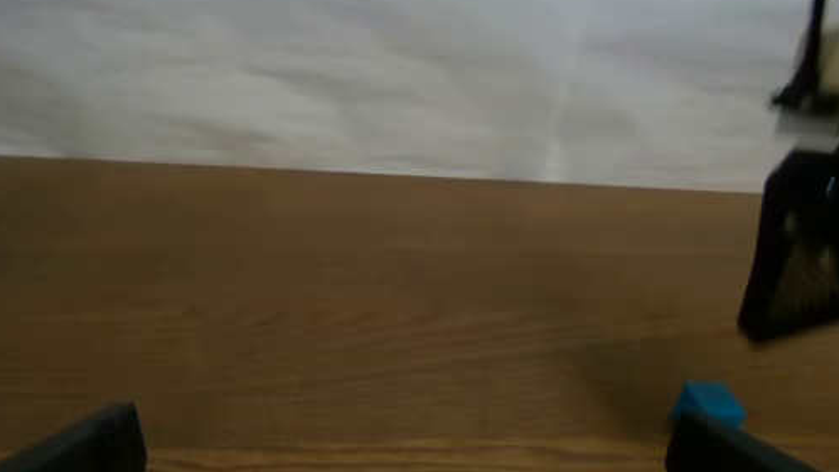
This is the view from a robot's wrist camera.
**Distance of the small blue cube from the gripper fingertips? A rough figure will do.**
about 31cm

